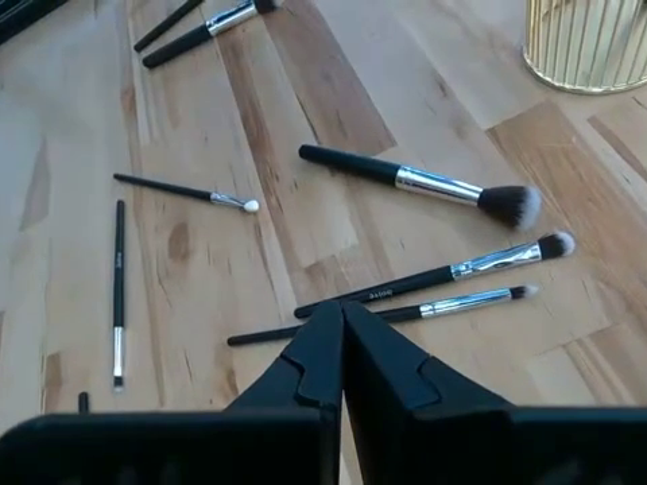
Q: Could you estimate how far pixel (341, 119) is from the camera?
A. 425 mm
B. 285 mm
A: B. 285 mm
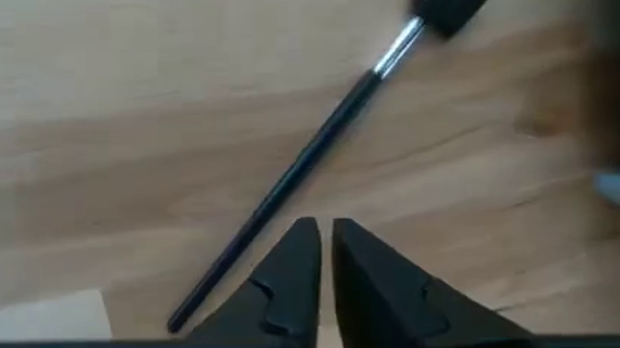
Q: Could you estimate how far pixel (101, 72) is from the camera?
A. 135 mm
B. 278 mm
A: A. 135 mm
